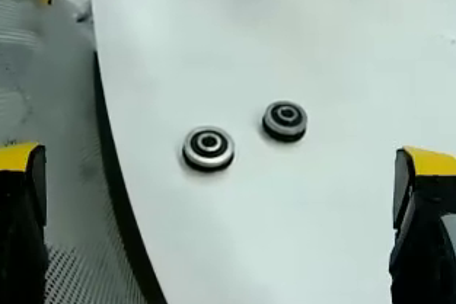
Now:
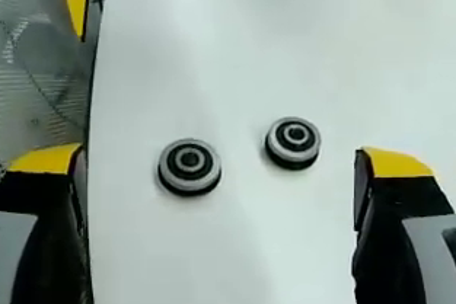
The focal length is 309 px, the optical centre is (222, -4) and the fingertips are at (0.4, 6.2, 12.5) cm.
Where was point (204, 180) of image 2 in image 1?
[222, 157]
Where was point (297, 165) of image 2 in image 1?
[291, 137]
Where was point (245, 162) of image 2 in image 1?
[248, 139]
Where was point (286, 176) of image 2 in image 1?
[283, 148]
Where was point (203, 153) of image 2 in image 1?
[219, 136]
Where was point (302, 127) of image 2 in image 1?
[291, 108]
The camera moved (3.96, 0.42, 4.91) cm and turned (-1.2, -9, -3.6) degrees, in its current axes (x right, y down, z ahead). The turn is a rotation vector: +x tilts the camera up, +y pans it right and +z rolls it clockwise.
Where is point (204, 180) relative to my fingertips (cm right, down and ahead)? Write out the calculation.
Match in image 1: (222, 157)
Lens distortion: large, but it mostly cancels out here
Corrected for the turn = (222, 157) rotated by (1.2, 9, 3.6) degrees = (261, 152)
Disparity in x = 261 - 204 = 57 px
Pixels from centre = 261 - 222 = 39 px
Depth = (focal length * move right - pixels from centre * move ahead) / disparity = (309 * 3.96 - 39 * 4.91) / 57 = (1223.64 - 191.49) / 57 = 1032.15 / 57 = 18.1 cm
Right of the camera ~ -1.2 cm
Down from the camera ~ 12.3 cm
Offset = (right, down, depth) - fingertips = (-1.2, 12.3, 18.1) - (0.4, 6.2, 12.5) = (-1.6, 6.1, 5.6) cm
Between the fingers? no
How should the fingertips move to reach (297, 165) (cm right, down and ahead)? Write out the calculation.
Match in image 1: (291, 137)
Lens distortion: too large to triangulate
Depth ~ 19.7 cm
Right of the camera ~ 5.5 cm
Down from the camera ~ 12.3 cm
Offset = (right, down, depth) - fingertips = (5.5, 12.3, 19.7) - (0.4, 6.2, 12.5) = (5.1, 6.1, 7.2) cm
Between the fingers? no
